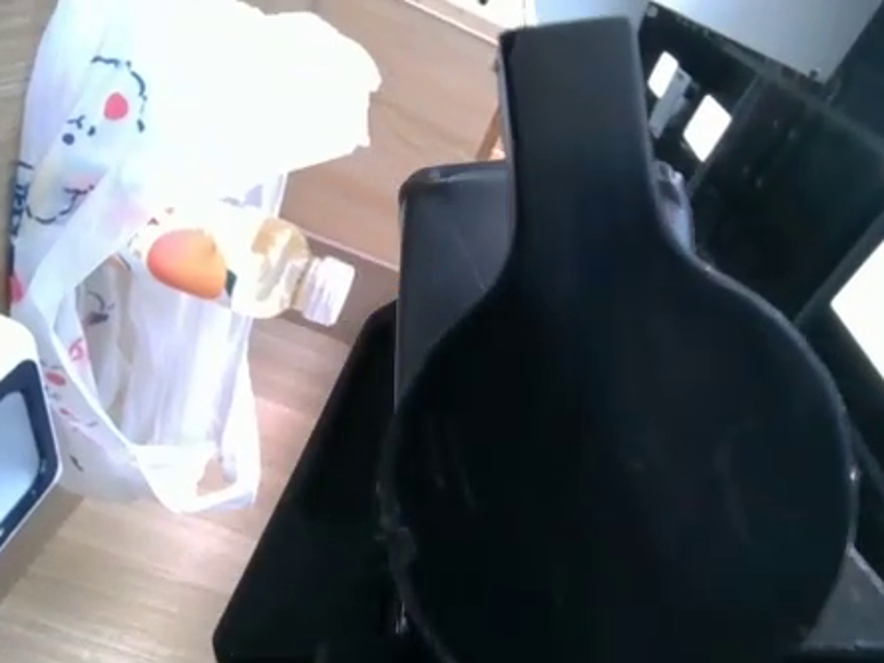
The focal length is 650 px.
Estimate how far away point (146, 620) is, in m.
0.51
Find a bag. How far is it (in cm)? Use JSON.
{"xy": [174, 122], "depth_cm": 34.0}
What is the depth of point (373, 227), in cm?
87.8
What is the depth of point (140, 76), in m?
0.33
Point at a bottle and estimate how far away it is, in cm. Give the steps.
Position in the image: (223, 251)
Opposite edges: (224, 305), (259, 211)
Size in pixels = √((259 − 224)² + (305 − 211)²) = 100 px
Real size ≈ 6.0 cm
Distance = focal length × real size / size in pixels = 650 × 6.0 / 100 = 39.0 cm
